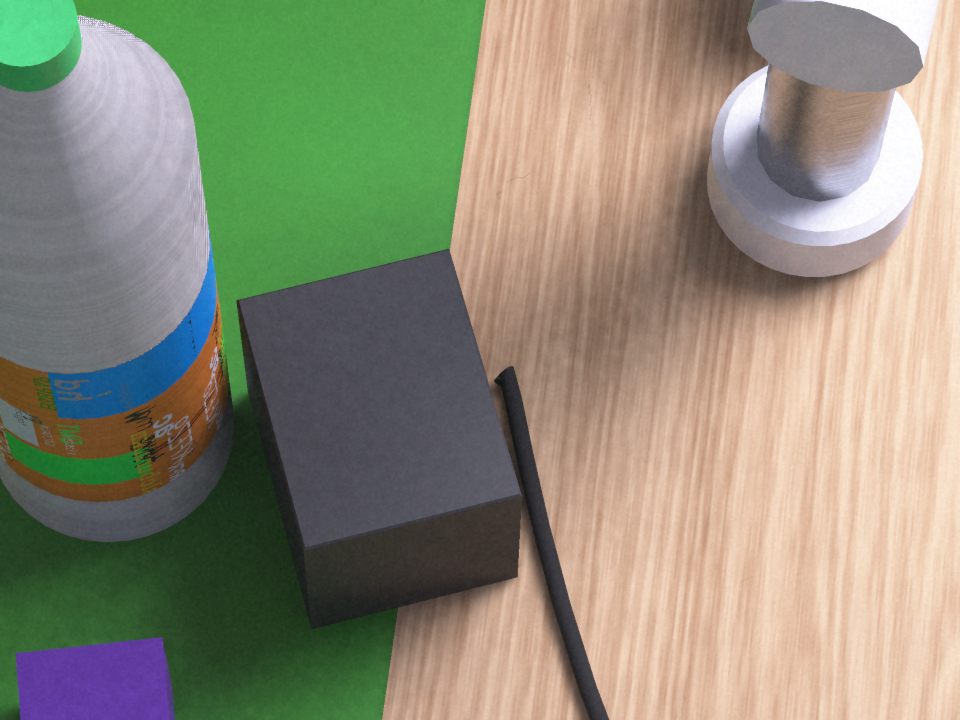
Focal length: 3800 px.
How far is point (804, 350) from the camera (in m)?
1.382
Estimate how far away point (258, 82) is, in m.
1.424
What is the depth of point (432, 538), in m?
1.286
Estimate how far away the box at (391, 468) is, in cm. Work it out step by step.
True size ≈ 12.2 cm
Opposite edges: (340, 275), (426, 599)
Size in pixels = √((426 - 340)² + (599 - 275)²) = 335 px
Distance = focal length · true size / size in pixels = 3800 · 12.2 / 335 = 138.4 cm
